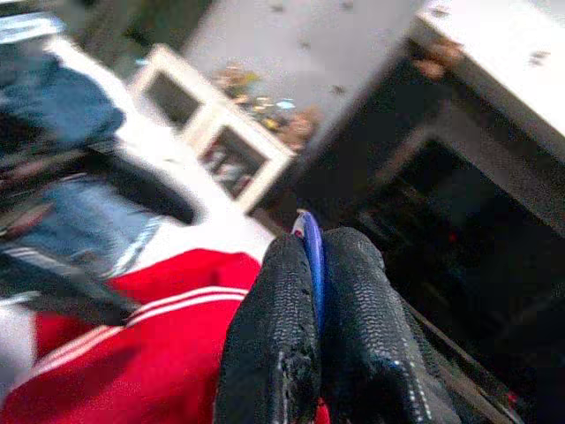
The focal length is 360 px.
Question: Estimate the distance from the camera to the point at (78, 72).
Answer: 61.0 cm

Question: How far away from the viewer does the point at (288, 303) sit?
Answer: 6.1 cm

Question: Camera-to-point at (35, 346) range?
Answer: 27.6 cm

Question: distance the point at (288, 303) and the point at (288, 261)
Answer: 1.1 cm

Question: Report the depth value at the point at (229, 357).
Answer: 6.0 cm

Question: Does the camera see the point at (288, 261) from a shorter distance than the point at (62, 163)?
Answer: yes

